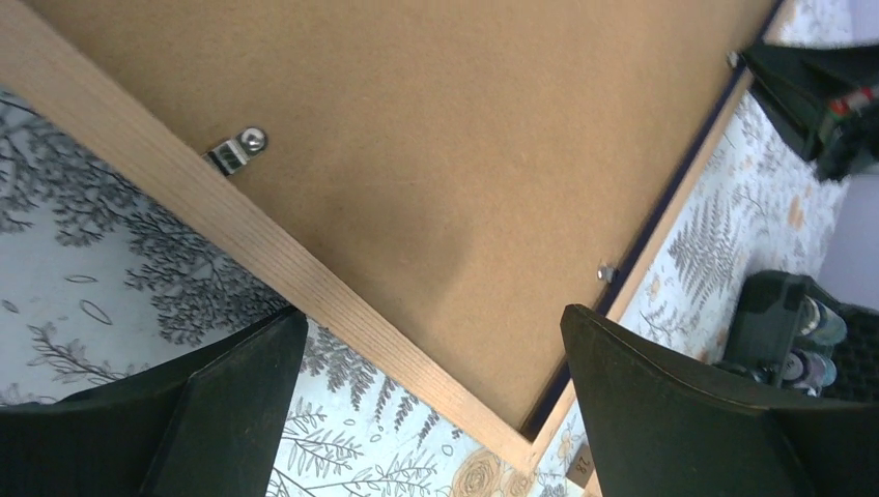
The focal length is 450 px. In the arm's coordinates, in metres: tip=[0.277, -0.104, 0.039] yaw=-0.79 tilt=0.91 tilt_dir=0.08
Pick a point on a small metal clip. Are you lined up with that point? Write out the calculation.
Small metal clip: at (243, 147)
Going straight down, the gripper lands at: (395, 292)
Error right in the image ≈ -0.049 m
Error up in the image ≈ 0.053 m
Image right, in the arm's axes = (cos(yaw), sin(yaw)) = (cos(-0.79), sin(-0.79)) = (0.704, -0.710)
Image up, in the arm's axes = (-sin(yaw), cos(yaw)) = (0.710, 0.704)
Move = error right × image right + error up × image up = -0.049 × (0.704, -0.710) + 0.053 × (0.710, 0.704) = (0.003, 0.072) m
New position = tip + move = (0.277, -0.104) + (0.003, 0.072) = (0.280, -0.032) m
Length of the move = √(0.003² + 0.072²) = 0.072 m
Lined up (within 0.02 m)? 0.072 ≥ 0.02, so no
